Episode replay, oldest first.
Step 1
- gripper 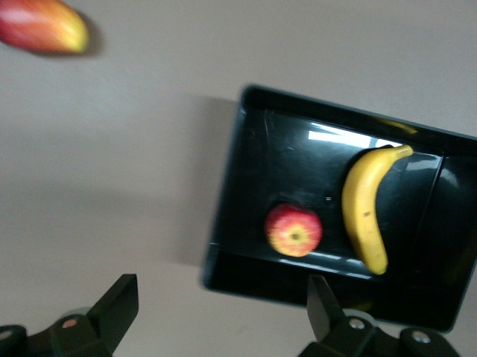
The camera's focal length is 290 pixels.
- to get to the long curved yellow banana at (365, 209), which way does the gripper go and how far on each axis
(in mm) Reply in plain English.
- Move 179mm to the right, 5mm up and 228mm forward.
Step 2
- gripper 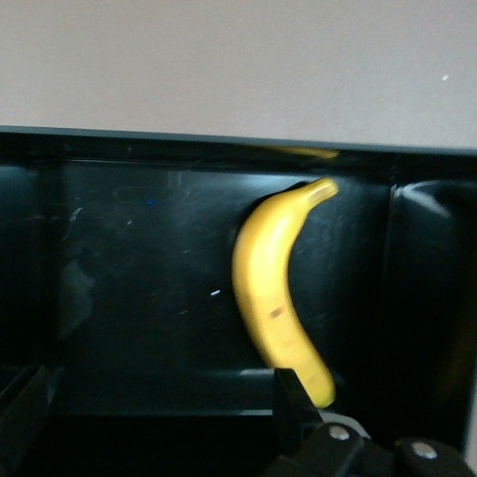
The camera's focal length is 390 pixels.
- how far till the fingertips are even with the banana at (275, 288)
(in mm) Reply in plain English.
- About 129mm along the axis.
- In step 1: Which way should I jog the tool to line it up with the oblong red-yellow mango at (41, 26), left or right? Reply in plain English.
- Going by the photo, left.
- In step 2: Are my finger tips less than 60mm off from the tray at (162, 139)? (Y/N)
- N
